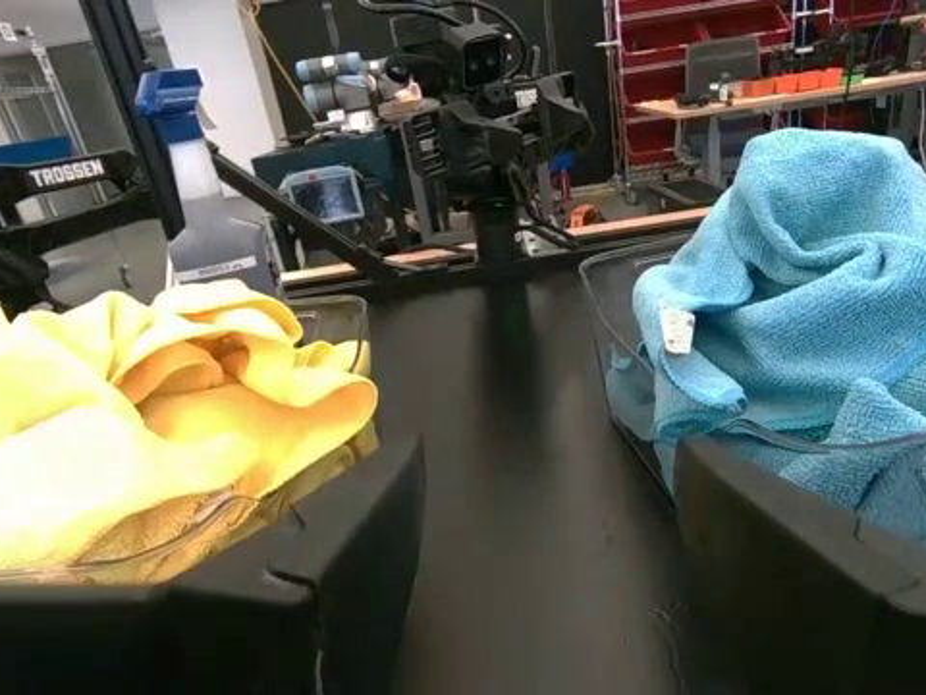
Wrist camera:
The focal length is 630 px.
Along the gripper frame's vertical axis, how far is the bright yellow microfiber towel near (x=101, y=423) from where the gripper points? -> down by 0.059 metres
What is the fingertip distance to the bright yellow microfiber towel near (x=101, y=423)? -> ~0.220 metres
